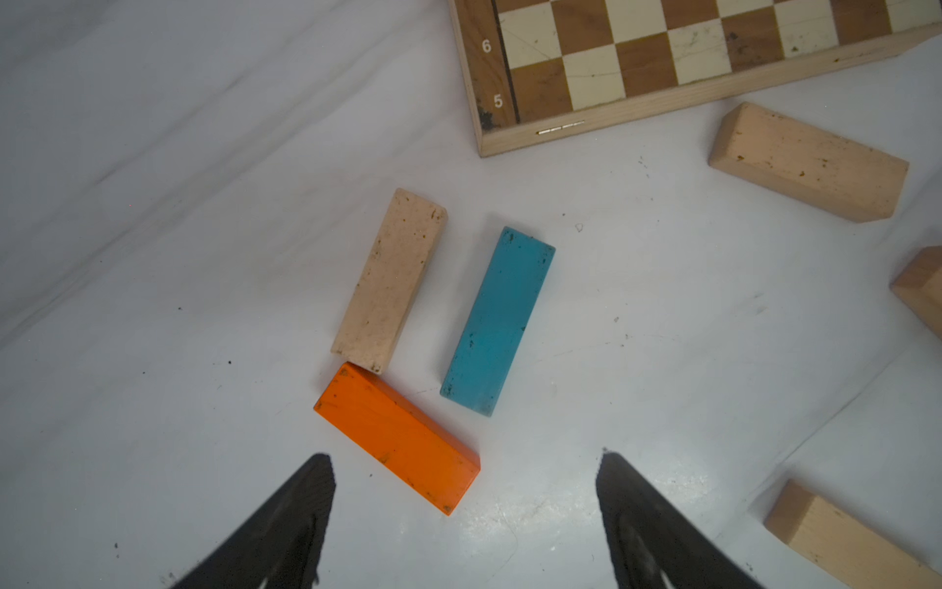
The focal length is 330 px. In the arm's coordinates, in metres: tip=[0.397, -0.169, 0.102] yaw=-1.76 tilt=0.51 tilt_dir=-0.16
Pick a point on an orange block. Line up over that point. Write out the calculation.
Orange block: at (398, 438)
Going straight down, the gripper lands at: (469, 396)
Gap right in the picture ≈ -0.036 m
Gap up in the picture ≈ -0.020 m
Picture right, in the arm's axes = (cos(yaw), sin(yaw)) = (cos(-1.76), sin(-1.76)) = (-0.188, -0.982)
Picture up, in the arm's axes = (-sin(yaw), cos(yaw)) = (0.982, -0.188)
Move = gap right × picture right + gap up × picture up = -0.036 × (-0.188, -0.982) + (-0.020) × (0.982, -0.188) = (-0.013, 0.039) m
Target = tip + move = (0.397, -0.169) + (-0.013, 0.039) = (0.384, -0.130) m
Distance to move = √((-0.013)² + 0.039²) = 0.041 m
Lined up before the move (within 0.02 m)? 0.041 ≥ 0.02, so no
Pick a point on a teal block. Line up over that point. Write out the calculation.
Teal block: at (496, 322)
Going straight down, the gripper lands at: (469, 396)
Gap right in the picture ≈ 0.014 m
Gap up in the picture ≈ 0.036 m
Picture right, in the arm's axes = (cos(yaw), sin(yaw)) = (cos(-1.76), sin(-1.76)) = (-0.188, -0.982)
Picture up, in the arm's axes = (-sin(yaw), cos(yaw)) = (0.982, -0.188)
Move = gap right × picture right + gap up × picture up = 0.014 × (-0.188, -0.982) + 0.036 × (0.982, -0.188) = (0.033, -0.021) m
Target = tip + move = (0.397, -0.169) + (0.033, -0.021) = (0.430, -0.190) m
Distance to move = √(0.033² + (-0.021)²) = 0.039 m
Lined up before the move (within 0.02 m)? 0.039 ≥ 0.02, so no
